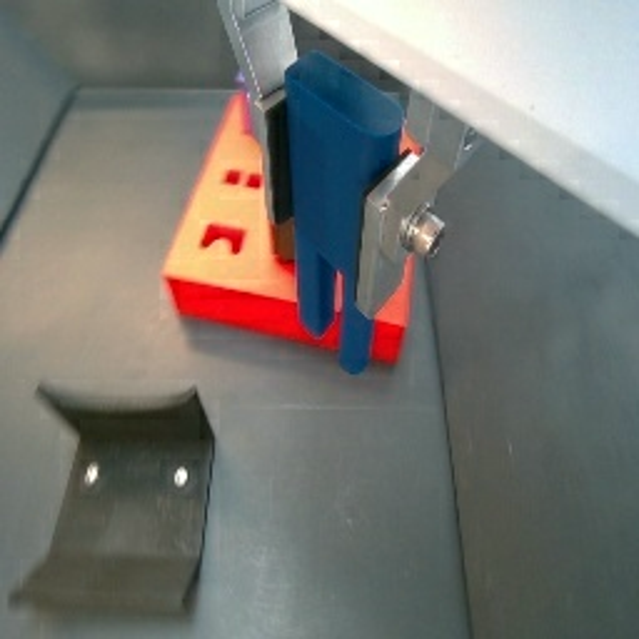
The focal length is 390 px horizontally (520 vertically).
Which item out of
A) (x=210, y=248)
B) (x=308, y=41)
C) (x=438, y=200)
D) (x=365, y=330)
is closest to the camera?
(x=365, y=330)

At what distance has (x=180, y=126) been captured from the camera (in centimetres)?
54.4

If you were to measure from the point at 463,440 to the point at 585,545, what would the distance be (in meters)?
0.101

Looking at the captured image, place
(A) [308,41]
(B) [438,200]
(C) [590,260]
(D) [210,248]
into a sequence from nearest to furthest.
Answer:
(C) [590,260] → (D) [210,248] → (B) [438,200] → (A) [308,41]

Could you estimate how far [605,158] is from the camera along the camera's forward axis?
2.48 inches

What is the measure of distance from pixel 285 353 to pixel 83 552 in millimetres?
208

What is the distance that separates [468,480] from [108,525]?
0.955 feet

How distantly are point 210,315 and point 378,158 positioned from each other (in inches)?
12.32

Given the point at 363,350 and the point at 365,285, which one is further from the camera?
the point at 363,350

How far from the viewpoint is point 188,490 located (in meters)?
0.322

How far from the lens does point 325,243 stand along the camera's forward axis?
13.9 centimetres

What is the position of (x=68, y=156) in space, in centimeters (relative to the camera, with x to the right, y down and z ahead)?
(-32.6, -16.5, 51.7)

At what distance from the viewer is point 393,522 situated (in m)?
0.318

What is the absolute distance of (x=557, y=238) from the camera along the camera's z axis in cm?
31.7

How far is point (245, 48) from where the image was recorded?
0.114 m

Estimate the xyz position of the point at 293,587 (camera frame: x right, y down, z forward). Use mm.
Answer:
(-14, 155, 298)

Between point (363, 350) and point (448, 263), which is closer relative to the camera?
point (363, 350)

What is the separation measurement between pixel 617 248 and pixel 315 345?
0.251 meters

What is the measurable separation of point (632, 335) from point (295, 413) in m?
0.257

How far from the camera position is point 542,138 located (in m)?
0.069

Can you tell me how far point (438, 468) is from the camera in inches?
13.26

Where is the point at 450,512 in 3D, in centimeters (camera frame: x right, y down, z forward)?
(11.5, 12.0, 32.1)
